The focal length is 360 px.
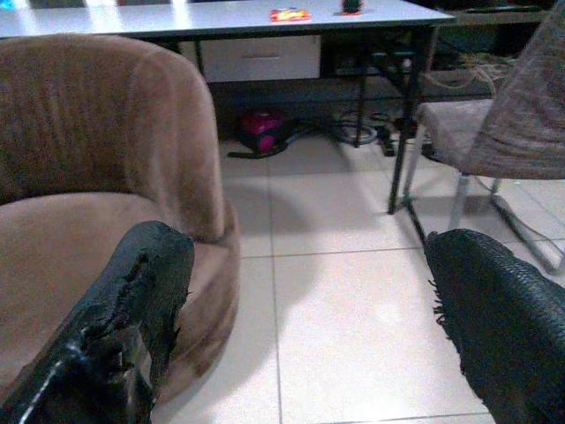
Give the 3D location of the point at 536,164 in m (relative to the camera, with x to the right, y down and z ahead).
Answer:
(0.634, -0.109, 0.896)

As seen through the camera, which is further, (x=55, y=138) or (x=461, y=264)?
(x=55, y=138)

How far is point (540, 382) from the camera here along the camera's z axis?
62 millimetres

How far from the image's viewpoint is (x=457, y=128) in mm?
1070

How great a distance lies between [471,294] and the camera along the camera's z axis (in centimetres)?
8.2

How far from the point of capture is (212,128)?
73.3 centimetres

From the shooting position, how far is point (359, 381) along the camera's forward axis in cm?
89.4

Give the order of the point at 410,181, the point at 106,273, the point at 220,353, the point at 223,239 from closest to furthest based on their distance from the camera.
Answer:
the point at 106,273, the point at 223,239, the point at 220,353, the point at 410,181

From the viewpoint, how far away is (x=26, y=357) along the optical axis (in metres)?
0.575

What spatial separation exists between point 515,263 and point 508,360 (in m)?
0.019

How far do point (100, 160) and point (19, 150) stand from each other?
7.59 inches

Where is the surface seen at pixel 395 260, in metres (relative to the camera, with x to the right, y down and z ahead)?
(0.384, 0.173, 1.212)

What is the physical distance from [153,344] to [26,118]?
102.9cm

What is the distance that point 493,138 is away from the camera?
87.2cm

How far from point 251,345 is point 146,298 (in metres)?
0.982

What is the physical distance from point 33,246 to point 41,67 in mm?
440

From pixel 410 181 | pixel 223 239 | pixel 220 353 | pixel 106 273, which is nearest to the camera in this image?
pixel 106 273

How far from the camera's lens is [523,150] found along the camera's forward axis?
0.866 metres

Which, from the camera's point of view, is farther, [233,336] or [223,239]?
[233,336]

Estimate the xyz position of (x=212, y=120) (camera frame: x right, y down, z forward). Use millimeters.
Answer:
(-142, -181, 744)

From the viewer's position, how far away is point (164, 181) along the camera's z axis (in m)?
0.732

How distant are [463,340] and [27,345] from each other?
0.699 meters

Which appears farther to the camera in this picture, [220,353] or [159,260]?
[220,353]
